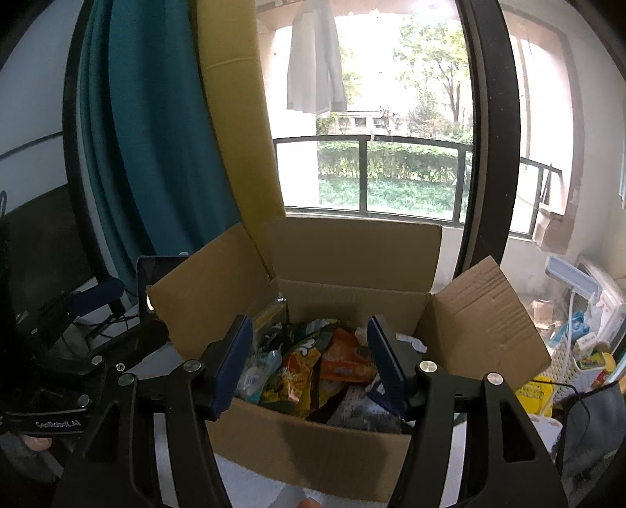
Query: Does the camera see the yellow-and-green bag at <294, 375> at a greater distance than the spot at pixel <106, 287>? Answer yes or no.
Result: Yes.
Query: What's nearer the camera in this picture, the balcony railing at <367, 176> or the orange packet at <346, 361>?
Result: The orange packet is nearer.
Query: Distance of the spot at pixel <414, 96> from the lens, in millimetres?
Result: Looks like 1277 millimetres.
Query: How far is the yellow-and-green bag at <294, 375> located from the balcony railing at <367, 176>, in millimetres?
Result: Best guess: 1715 millimetres.
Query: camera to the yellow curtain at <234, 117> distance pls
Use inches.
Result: Roughly 10.8 inches.
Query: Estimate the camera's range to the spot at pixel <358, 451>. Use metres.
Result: Roughly 0.166 metres from the viewpoint.
